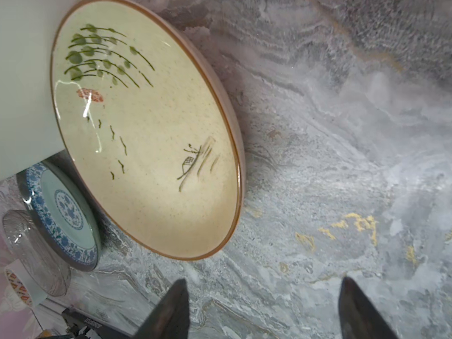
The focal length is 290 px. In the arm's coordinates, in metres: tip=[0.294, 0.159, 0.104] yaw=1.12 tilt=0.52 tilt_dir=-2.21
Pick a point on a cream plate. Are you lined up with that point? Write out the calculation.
Cream plate: at (145, 113)
Spot straight below the gripper: (334, 170)
Offset right in the picture ≈ -0.148 m
Offset up in the picture ≈ 0.012 m
Picture right, in the arm's axes = (cos(yaw), sin(yaw)) = (cos(1.12), sin(1.12)) = (0.436, 0.900)
Picture up, in the arm's axes = (-sin(yaw), cos(yaw)) = (-0.900, 0.436)
Move = offset right × picture right + offset up × picture up = -0.148 × (0.436, 0.900) + 0.012 × (-0.900, 0.436) = (-0.075, -0.128) m
New position = tip + move = (0.294, 0.159) + (-0.075, -0.128) = (0.219, 0.031) m
Length of the move = √((-0.075)² + (-0.128)²) = 0.148 m
Lined up (within 0.02 m)? 0.148 ≥ 0.02, so no
